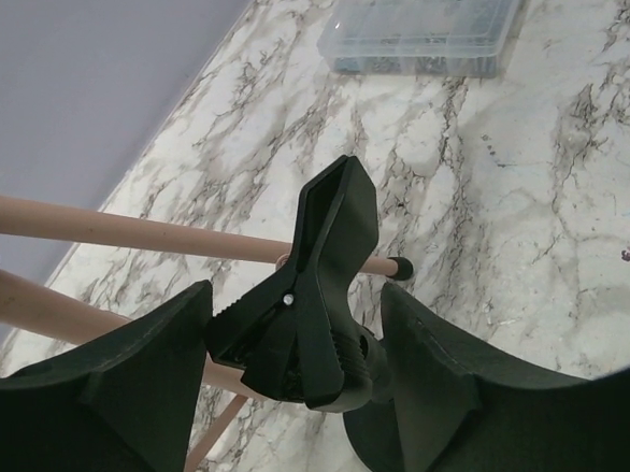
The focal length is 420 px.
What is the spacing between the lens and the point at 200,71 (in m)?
0.635

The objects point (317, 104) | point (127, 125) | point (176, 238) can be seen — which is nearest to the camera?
point (176, 238)

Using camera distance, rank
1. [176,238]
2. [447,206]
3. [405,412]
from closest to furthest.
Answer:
[405,412] → [176,238] → [447,206]

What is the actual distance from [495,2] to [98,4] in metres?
0.461

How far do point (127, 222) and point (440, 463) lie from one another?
0.490 ft

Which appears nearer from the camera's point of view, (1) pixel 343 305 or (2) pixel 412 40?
(1) pixel 343 305

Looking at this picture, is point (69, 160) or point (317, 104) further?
point (69, 160)

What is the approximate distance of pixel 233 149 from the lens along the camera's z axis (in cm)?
52.3

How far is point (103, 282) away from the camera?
1.652 feet

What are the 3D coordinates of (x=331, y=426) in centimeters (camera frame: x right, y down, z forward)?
(1.3, 14.9, 32.8)

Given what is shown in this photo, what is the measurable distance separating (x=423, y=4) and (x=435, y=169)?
0.206 meters

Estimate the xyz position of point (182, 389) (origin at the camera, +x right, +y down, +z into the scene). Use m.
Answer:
(-0.037, 0.042, 0.115)

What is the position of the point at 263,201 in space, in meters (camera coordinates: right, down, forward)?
(-0.056, -0.038, 0.464)

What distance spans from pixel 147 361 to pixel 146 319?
0.056 feet

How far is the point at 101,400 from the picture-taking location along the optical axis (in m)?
0.072

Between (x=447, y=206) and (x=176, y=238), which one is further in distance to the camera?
(x=447, y=206)

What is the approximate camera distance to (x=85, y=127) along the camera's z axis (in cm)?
54.4

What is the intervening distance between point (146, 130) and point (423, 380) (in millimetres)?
605

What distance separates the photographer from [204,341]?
5.36 inches

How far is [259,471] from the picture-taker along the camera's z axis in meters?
0.333

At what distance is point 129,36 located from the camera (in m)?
0.556

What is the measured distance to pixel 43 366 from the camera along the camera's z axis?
0.079 metres

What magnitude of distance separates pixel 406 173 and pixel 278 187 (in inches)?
5.53
